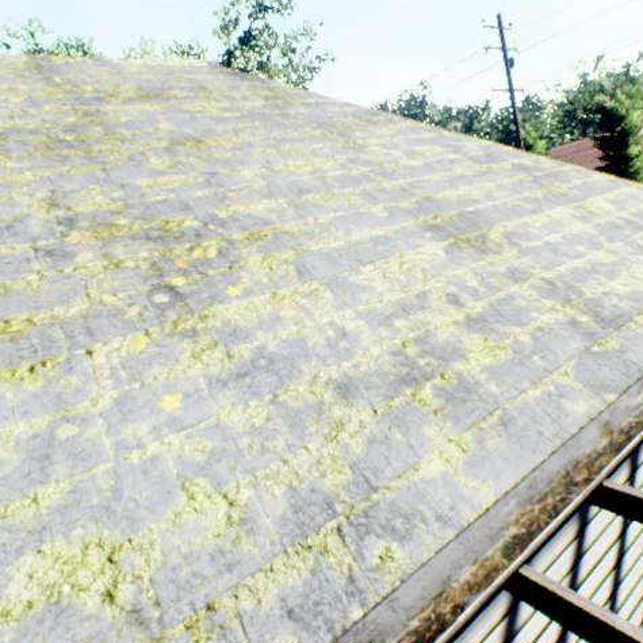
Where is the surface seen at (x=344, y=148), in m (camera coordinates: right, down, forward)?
(0.27, -2.06, 4.96)

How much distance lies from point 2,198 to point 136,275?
4.42ft

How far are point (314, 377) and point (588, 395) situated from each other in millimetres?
1722

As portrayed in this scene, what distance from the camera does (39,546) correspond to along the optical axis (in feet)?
5.54

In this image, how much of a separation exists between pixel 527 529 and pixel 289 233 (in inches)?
97.8

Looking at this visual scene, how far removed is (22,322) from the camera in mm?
2386

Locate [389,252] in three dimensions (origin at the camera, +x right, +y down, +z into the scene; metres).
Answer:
(0.56, -0.58, 3.51)

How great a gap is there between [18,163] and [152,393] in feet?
8.88

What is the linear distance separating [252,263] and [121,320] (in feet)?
3.19

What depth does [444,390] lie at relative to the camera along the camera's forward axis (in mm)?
2561

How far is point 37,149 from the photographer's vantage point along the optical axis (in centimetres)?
373

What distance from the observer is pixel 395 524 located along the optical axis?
1970mm

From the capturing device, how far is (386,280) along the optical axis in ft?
10.6

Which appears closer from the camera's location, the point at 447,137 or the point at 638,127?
the point at 447,137

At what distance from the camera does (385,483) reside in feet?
6.86

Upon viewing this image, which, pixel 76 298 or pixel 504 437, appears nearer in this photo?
pixel 504 437

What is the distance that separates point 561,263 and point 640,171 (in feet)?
106

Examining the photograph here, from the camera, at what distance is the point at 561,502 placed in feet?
7.59

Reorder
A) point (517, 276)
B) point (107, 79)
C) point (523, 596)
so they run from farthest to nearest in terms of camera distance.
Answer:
point (107, 79) > point (517, 276) > point (523, 596)

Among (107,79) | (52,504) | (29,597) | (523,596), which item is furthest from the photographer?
(107,79)

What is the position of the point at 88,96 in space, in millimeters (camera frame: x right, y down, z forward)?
(-2665, -2582, 4772)

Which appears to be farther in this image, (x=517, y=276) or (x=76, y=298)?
(x=517, y=276)

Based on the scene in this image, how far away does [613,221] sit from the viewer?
475cm
